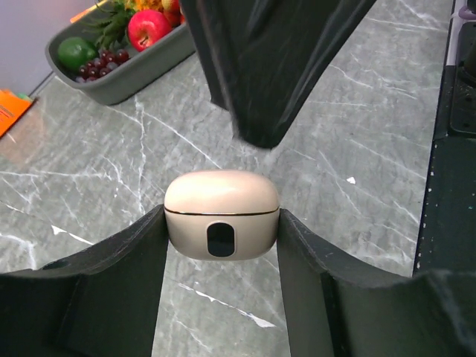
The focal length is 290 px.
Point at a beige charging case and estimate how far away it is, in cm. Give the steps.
Position in the image: (222, 212)
Opposite edges: (165, 214), (278, 214)
Span in pixels = 278 - 165 = 113 px
True span ≈ 5.1 cm
Depth = focal length * true span / span in pixels = 290 * 5.1 / 113 = 13.1 cm
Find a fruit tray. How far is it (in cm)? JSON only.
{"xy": [147, 65], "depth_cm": 48.0}
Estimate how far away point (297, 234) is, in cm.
10.6
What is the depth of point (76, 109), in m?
0.532
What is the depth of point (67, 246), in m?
0.374
